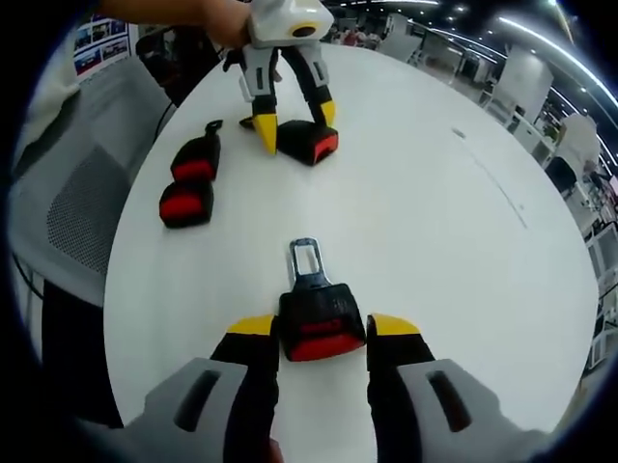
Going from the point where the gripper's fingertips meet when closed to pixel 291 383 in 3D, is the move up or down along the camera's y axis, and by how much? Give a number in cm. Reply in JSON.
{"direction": "down", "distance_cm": 4.3}

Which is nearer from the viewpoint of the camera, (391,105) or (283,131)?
(283,131)

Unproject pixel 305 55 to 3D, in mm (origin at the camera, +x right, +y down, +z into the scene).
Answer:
(-11, -199, 168)

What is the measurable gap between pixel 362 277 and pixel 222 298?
0.11 meters

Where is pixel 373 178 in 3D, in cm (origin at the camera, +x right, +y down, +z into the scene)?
(6.9, -6.4, 23.6)

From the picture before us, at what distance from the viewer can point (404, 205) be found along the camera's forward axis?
0.21 m

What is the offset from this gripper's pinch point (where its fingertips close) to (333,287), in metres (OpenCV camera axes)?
(0.008, -0.025, 0.004)

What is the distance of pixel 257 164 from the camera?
232mm

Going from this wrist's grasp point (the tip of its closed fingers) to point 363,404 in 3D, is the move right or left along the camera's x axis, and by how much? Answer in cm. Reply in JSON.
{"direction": "right", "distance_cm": 3.0}

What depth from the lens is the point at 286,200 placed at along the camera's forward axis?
8.00 inches

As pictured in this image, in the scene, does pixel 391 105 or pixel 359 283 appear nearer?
pixel 359 283

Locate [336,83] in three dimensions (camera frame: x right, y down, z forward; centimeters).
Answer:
(5.4, -38.3, 42.8)

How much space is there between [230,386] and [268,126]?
217 millimetres

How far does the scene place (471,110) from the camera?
0.53 m

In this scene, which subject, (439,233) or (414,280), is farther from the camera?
(439,233)

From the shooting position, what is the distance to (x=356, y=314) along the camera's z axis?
11.6 centimetres

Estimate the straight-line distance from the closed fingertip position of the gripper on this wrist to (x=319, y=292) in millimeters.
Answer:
23

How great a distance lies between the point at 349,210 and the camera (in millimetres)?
203

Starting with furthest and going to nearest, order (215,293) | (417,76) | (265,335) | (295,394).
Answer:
(417,76), (215,293), (295,394), (265,335)

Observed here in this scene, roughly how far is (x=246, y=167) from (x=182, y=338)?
195 mm

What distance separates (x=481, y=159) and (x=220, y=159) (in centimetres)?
50.1

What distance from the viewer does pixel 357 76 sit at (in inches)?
18.84

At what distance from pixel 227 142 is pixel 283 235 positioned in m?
0.18

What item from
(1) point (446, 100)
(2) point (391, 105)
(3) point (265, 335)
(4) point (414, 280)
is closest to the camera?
(3) point (265, 335)

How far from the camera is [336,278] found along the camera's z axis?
0.16 m

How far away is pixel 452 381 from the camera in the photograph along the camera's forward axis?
44mm

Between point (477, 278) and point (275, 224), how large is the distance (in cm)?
22.3
